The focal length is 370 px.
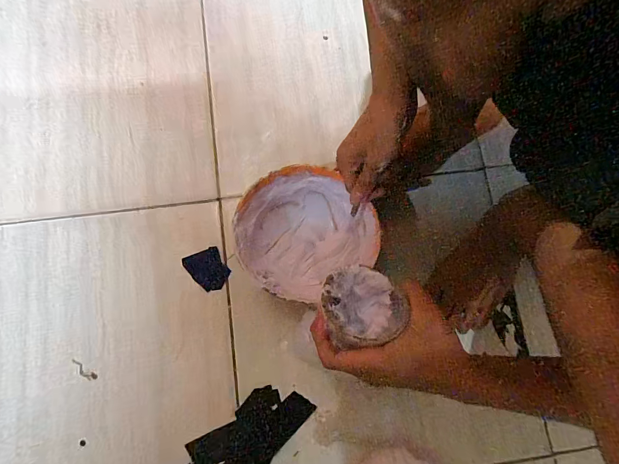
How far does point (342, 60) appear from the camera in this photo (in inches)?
23.61

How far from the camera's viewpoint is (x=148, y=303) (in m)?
0.503

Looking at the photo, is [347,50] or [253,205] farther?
[347,50]

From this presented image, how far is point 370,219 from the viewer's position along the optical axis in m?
0.469

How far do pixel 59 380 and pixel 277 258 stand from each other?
1.069ft

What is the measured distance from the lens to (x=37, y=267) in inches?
20.30

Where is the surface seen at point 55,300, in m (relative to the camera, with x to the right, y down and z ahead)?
(-0.351, 0.094, 0.506)

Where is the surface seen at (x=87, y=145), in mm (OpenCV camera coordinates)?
(-338, -131, 559)

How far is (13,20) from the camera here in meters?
0.596

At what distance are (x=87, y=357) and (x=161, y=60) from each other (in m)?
0.464

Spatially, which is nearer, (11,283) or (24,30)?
(11,283)

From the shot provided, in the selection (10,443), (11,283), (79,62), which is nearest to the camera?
(10,443)

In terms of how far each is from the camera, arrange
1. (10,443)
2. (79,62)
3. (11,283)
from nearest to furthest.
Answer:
(10,443) < (11,283) < (79,62)

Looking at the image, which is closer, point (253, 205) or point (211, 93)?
point (253, 205)

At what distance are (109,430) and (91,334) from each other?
4.91 inches

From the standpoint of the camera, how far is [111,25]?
0.582 m

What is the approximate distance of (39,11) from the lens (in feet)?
1.917

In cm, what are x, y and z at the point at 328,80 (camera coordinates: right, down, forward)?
(3.1, -24.7, 60.0)

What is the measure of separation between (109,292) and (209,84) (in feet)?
1.159

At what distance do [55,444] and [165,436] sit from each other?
137 mm

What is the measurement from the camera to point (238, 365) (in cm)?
48.6

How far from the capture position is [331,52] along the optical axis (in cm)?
60.2

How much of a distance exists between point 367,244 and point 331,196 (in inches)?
3.31
